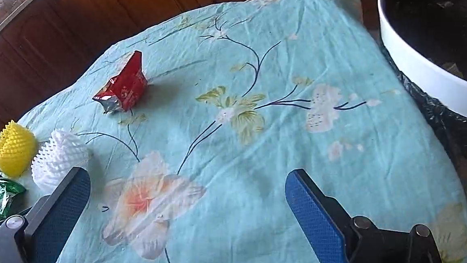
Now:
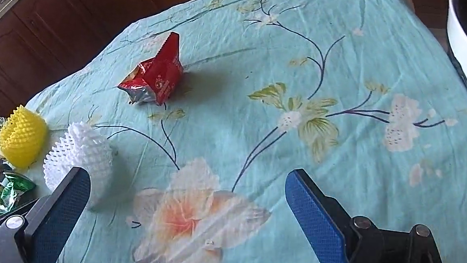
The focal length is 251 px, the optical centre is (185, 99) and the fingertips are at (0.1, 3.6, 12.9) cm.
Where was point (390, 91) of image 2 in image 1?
[314, 83]
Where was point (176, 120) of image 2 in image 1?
[139, 123]
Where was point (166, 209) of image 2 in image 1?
[128, 193]
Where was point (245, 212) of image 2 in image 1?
[186, 189]
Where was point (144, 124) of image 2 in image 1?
[115, 129]
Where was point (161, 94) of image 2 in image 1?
[126, 102]
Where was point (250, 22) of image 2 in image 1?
[204, 38]
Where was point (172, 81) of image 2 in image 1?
[136, 91]
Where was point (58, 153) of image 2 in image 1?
[43, 156]
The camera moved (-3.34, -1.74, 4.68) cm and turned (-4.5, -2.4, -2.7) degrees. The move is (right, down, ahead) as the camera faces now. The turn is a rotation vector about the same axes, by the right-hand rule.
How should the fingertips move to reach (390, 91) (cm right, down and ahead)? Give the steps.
Match in image 1: (314, 83)
Lens distortion: too large to triangulate
Depth ≈ 13.9 cm
Right of the camera ≈ 15.1 cm
Down from the camera ≈ -0.6 cm
From the fingertips = (right, down, depth) - fingertips = (15.1, -0.6, 13.9) - (0.1, 3.6, 12.9) = (15.0, -4.2, 1.0) cm
If I closed now, would that point be between the fingertips? no
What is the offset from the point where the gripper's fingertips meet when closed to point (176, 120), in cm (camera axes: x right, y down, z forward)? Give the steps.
Match in image 1: (139, 123)
Lens distortion: small
Without the rotation = (139, 123) rotated by (4.5, 2.4, 2.7) degrees = (149, 101)
Disparity in x = 149 - 176 = -27 px
Pixels from centre = 149 - 185 = -36 px
Depth = (focal length × move right - pixels from centre × move ahead) / disparity = (251 × (-3.34) - (-36) × 4.68) / (-27) = (-838.34 - (-168.48)) / (-27) = -669.86 / (-27) = 24.8 cm
Right of the camera = (x - centre x) × depth / focal length = (176 - 185) × 24.8 / 251 = -0.9 cm
Down from the camera = (y - centre y) × depth / focal length = (120 - 99) × 24.8 / 251 = 2.1 cm
From the fingertips = (right, down, depth) - fingertips = (-0.9, 2.1, 24.8) - (0.1, 3.6, 12.9) = (-1.0, -1.5, 11.9) cm
If I closed now, would that point be between the fingertips? no
